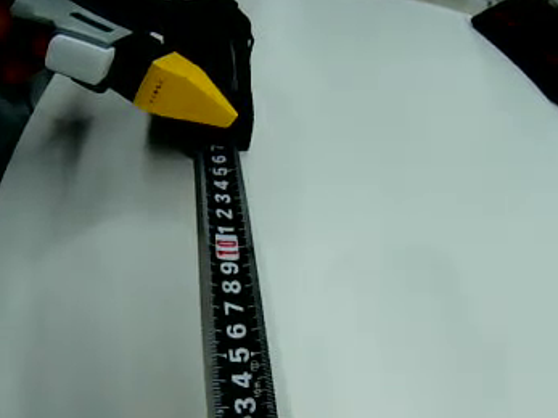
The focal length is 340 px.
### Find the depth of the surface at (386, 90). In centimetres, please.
24.4cm

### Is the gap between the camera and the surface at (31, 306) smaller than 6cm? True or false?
false

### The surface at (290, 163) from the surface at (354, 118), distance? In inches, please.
2.5in

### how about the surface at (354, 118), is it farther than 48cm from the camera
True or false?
false

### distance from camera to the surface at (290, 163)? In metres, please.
0.194m

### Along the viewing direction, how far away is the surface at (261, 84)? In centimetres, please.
24.1cm

